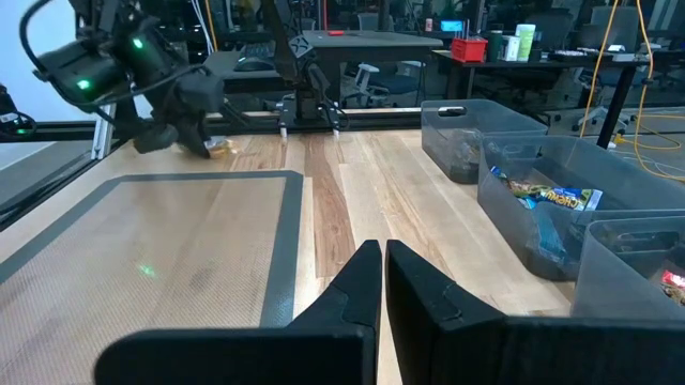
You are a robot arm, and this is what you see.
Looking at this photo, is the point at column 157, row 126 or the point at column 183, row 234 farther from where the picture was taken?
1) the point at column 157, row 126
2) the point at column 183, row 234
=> 1) the point at column 157, row 126
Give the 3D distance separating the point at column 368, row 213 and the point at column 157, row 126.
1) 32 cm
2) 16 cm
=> 1) 32 cm
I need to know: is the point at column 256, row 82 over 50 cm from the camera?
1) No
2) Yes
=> 2) Yes
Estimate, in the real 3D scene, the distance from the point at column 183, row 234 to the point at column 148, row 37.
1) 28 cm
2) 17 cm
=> 1) 28 cm
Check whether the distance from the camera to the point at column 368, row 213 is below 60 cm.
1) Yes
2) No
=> 1) Yes
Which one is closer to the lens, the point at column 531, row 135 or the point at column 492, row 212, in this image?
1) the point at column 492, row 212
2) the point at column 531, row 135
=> 1) the point at column 492, row 212
